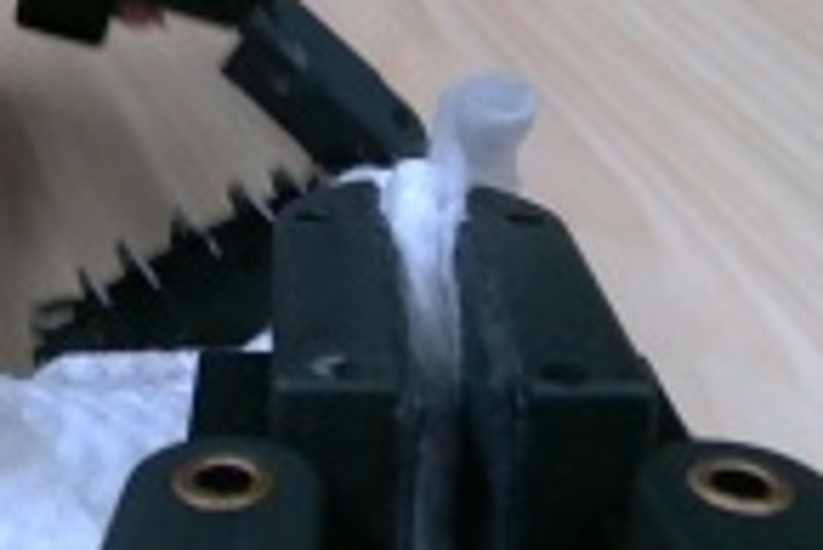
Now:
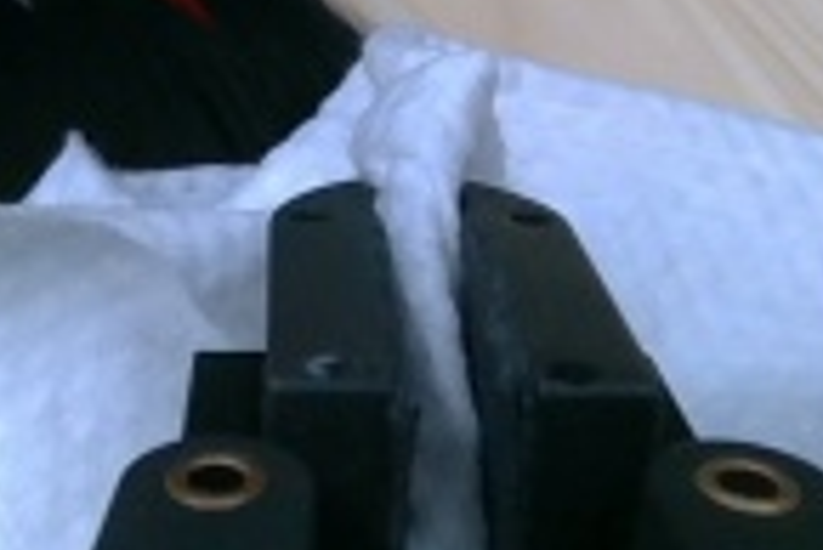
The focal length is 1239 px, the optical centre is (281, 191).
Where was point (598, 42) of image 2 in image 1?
[647, 288]
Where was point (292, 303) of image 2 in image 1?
on the gripper
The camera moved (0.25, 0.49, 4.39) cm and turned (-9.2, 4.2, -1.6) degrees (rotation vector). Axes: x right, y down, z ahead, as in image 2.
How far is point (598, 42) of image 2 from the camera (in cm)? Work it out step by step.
In image 1: (647, 288)
Lens distortion: small
With the camera's turn undone = (647, 288) rotated by (9.2, -4.2, 1.6) degrees = (550, 97)
Disparity in y = 97 - 42 = 55 px
Pixels from centre = 97 - 191 = -94 px
Depth = (focal length × move down - pixels from centre × move ahead) / disparity = (1239 × 0.49 - (-94) × 4.39) / 55 = (607.11 - (-412.66)) / 55 = 1019.77 / 55 = 18.5 cm
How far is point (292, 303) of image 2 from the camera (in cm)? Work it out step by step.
In image 1: it moves with the camera, so can't triangulate
Estimated depth ≈ 8.1 cm
